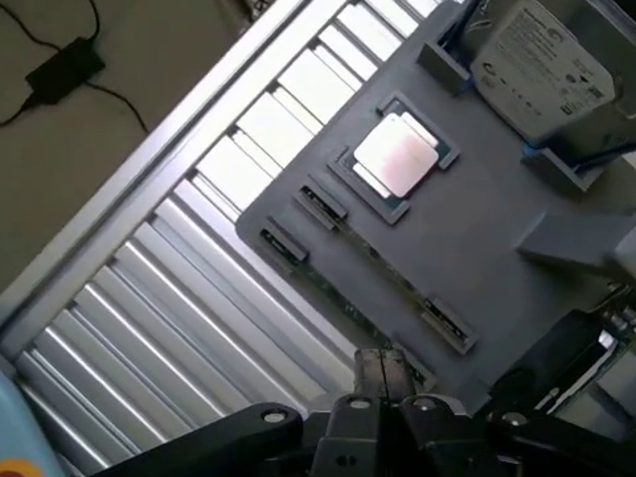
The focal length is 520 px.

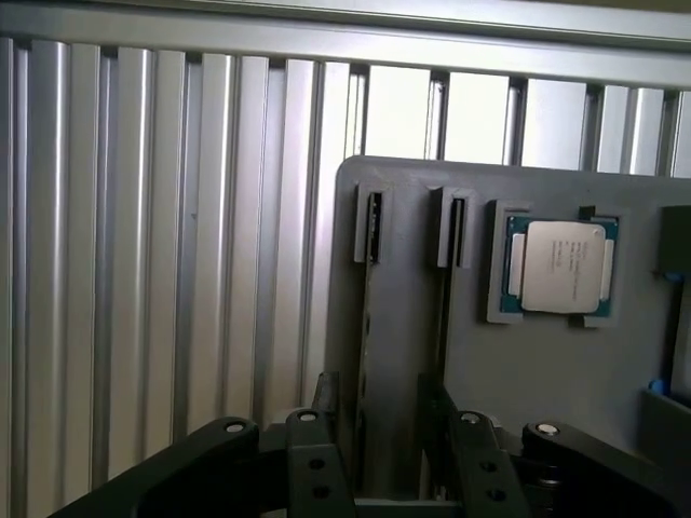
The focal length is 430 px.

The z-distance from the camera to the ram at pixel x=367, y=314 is 20.2 cm.
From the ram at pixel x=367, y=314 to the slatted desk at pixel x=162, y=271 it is 10.5 cm.
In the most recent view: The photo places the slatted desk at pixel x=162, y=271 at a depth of 21.3 cm.
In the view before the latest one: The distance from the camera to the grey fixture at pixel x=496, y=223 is 33.1 cm.
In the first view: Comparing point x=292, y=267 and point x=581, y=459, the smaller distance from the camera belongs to point x=581, y=459.
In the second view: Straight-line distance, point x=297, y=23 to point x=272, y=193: 8.5 cm.
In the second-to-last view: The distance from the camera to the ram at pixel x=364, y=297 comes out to 33.8 cm.
